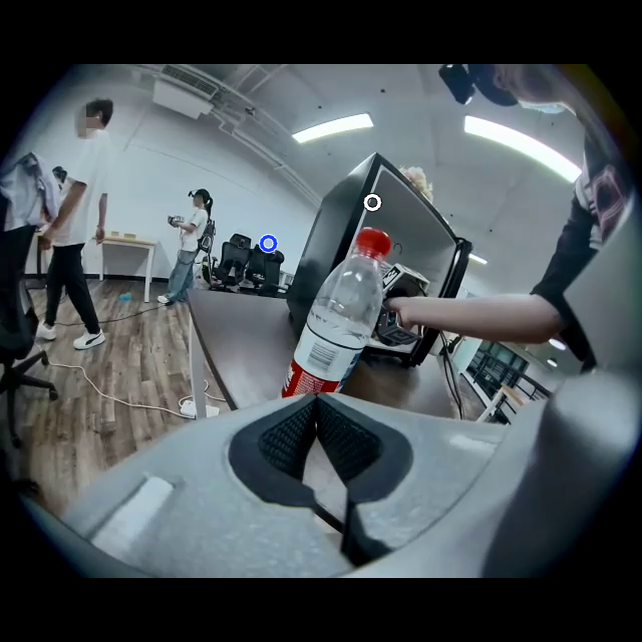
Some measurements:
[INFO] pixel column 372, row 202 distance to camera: 0.36 m.
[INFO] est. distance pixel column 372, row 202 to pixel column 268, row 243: 3.22 m.
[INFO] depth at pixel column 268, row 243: 3.03 m.
